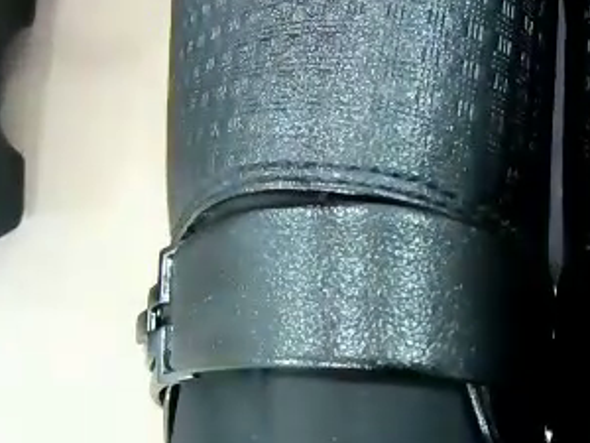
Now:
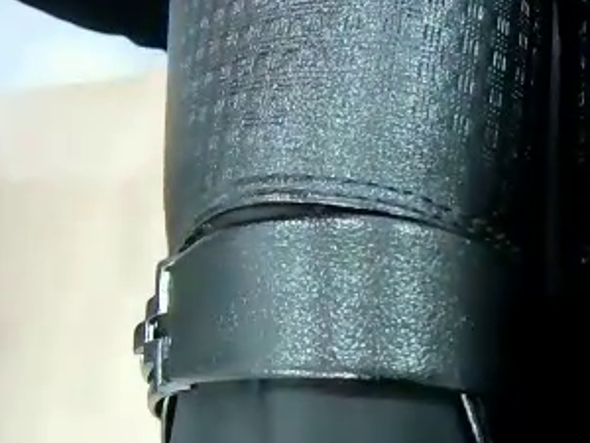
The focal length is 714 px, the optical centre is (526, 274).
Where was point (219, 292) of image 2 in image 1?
moved
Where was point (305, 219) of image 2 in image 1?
moved
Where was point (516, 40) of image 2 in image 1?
moved
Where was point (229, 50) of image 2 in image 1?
moved
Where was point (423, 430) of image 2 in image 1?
moved
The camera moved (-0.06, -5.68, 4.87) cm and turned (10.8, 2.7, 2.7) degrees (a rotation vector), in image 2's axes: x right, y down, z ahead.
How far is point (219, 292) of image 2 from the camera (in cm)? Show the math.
Same point in image 1: it moved, so can't triangulate
Depth ≈ 9.4 cm
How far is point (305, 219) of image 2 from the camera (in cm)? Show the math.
Same point in image 1: it moved, so can't triangulate
Depth ≈ 9.2 cm
